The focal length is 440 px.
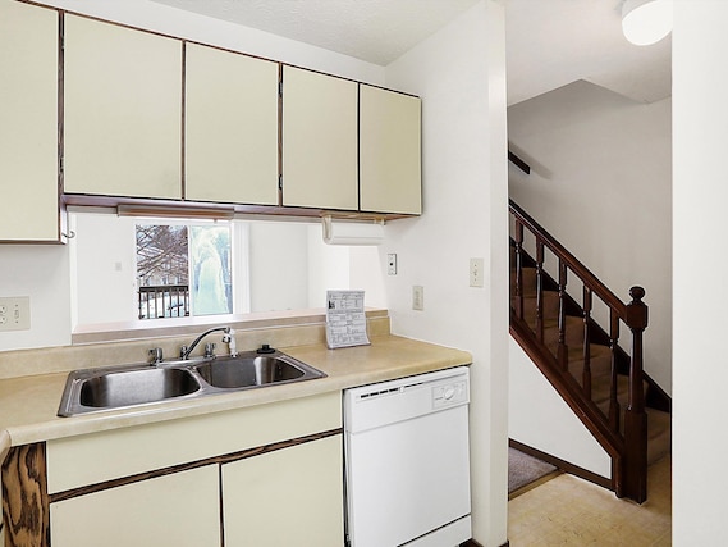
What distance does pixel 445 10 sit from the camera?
1.89 m

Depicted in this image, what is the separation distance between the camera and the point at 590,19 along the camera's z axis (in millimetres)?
2027

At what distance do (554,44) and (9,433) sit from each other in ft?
8.92

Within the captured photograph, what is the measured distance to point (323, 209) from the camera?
1.92 metres

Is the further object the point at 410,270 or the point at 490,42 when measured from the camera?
the point at 410,270

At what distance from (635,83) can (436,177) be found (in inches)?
69.1

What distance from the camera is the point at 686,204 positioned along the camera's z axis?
0.79m

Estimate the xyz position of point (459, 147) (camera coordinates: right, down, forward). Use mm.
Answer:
(430, -563, 1962)

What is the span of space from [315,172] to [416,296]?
81 centimetres

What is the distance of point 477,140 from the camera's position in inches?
73.6

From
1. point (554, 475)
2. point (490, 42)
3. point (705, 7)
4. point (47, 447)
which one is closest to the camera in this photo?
point (705, 7)

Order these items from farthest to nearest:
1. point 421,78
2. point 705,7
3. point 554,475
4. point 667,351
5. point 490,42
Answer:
point 667,351, point 554,475, point 421,78, point 490,42, point 705,7

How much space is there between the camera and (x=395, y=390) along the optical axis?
1660mm

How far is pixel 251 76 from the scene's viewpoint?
1714mm

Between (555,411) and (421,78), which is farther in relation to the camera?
(555,411)

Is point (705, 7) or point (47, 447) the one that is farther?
point (47, 447)

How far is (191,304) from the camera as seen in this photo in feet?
17.9

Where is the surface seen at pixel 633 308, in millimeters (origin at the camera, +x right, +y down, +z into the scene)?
(1432, 183, 2339)

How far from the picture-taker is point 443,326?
6.77 feet

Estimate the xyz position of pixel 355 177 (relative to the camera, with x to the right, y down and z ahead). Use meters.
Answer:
(-0.04, -0.44, 1.97)

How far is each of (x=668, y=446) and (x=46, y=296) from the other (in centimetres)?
348

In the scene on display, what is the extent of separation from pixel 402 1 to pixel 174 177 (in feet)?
3.88

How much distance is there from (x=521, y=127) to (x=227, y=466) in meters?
3.87
